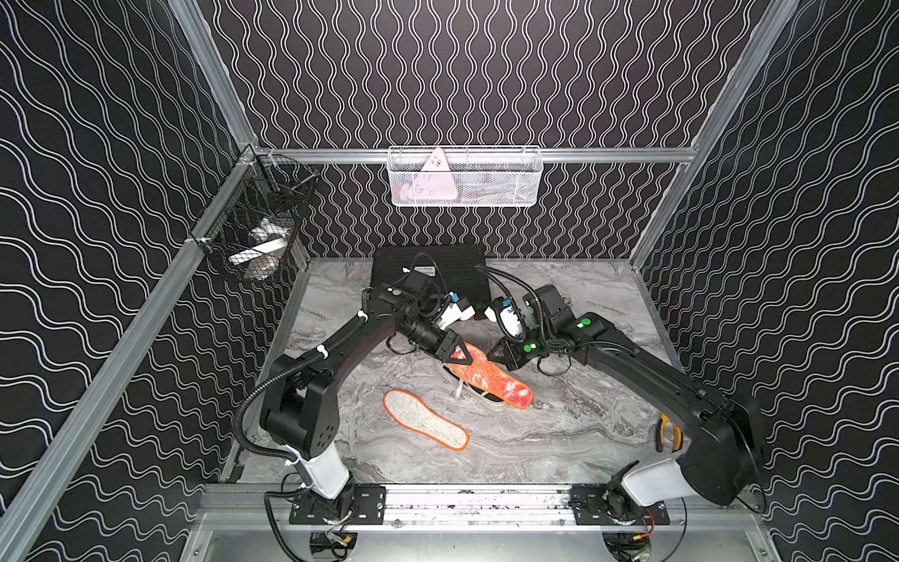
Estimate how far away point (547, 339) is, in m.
0.63
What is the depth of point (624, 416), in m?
0.89
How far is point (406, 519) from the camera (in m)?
0.75
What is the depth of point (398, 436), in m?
0.86
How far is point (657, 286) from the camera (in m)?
1.15
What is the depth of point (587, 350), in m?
0.57
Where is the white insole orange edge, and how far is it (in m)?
(408, 409), 0.891 m
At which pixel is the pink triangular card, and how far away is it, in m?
(443, 186), 0.889 m
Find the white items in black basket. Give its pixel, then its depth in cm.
(267, 242), 76.4 cm
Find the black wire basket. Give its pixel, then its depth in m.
(249, 233), 0.854 m
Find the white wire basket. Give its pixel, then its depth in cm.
(433, 175), 94.1 cm
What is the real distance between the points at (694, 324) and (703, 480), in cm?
62.8
